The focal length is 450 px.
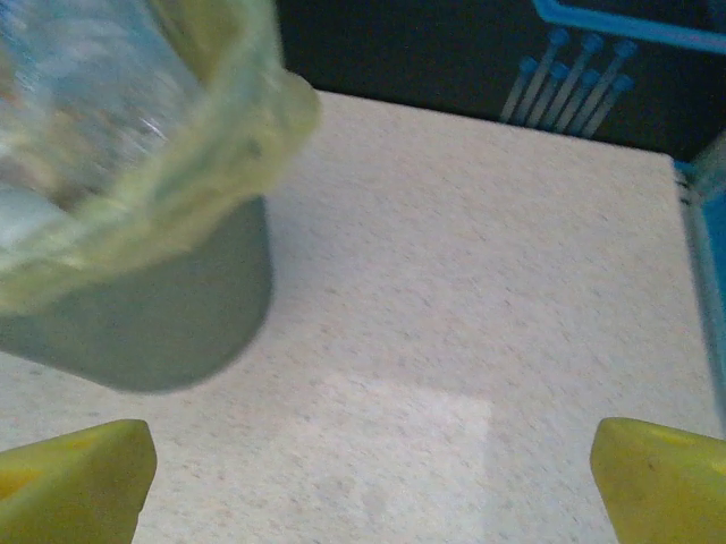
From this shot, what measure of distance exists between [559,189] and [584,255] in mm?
92

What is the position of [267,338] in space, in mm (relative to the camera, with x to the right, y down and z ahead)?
(-95, 60, 433)

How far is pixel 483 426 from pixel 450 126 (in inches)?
14.67

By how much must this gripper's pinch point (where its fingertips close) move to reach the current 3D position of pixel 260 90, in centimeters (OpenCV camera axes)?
(-4.1, -10.5, 7.4)

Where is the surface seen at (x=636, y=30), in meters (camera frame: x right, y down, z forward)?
(0.282, -0.255, 0.454)

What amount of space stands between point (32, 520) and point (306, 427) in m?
0.35

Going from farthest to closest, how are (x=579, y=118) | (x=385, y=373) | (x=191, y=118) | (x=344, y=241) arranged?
(x=579, y=118) > (x=344, y=241) > (x=385, y=373) > (x=191, y=118)

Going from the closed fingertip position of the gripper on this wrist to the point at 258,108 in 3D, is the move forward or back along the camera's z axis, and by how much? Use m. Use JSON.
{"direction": "forward", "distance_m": 0.073}

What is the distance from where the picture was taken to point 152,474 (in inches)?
3.74

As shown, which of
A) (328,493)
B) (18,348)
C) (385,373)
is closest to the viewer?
(18,348)

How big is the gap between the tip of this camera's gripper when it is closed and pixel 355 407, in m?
0.33

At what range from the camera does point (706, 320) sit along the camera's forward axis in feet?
1.55

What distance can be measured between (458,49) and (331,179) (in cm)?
21.0

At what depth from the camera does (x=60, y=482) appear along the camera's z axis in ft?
0.22

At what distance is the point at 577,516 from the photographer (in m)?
0.38

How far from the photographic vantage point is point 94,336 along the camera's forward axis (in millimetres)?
240

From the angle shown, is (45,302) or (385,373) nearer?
(45,302)

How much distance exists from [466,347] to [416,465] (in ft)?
0.40

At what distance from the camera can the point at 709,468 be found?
0.07 metres

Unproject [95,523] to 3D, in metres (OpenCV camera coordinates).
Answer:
(-0.046, 0.042, 0.075)

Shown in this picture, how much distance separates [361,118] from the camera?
22.48 inches

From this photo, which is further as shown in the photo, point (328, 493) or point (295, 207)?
point (295, 207)

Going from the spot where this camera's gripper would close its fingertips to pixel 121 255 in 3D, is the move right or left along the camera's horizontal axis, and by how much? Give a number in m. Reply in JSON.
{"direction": "left", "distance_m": 0.093}

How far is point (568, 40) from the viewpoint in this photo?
47.7 cm

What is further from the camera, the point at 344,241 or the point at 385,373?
the point at 344,241

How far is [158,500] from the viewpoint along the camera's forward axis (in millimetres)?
365

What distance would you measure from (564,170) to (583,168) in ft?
0.09
